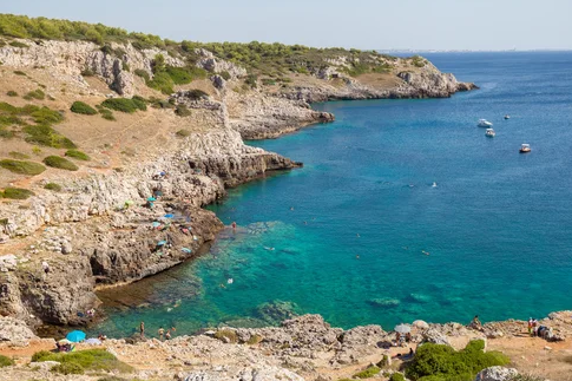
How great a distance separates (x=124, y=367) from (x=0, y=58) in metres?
61.3

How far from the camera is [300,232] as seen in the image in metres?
50.6

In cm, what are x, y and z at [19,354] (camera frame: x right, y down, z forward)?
(-1338, 822, 2584)

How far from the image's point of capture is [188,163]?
206 feet

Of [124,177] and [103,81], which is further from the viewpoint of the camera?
[103,81]

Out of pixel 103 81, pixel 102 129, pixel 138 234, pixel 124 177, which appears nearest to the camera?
pixel 138 234

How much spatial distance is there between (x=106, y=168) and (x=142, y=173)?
372 cm

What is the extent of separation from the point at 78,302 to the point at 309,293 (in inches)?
652

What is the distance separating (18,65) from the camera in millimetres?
70528

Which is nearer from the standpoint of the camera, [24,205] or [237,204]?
[24,205]

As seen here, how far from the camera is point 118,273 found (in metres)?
40.0

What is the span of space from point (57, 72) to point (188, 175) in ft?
101

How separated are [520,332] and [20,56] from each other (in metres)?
71.1

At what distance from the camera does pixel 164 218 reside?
47.4m

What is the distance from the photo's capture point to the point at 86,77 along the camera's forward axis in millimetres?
79300

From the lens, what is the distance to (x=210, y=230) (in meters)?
49.4

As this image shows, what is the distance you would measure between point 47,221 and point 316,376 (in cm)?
2798

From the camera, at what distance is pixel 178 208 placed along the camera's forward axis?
5063 cm

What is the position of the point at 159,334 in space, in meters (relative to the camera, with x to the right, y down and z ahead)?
(-8.22, 9.37, 33.25)

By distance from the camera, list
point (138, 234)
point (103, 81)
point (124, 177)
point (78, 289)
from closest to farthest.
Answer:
point (78, 289) → point (138, 234) → point (124, 177) → point (103, 81)

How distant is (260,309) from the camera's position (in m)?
36.7

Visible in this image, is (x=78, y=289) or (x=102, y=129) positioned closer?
(x=78, y=289)

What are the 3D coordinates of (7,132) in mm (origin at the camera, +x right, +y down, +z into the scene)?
(-29352, -6115, 53670)
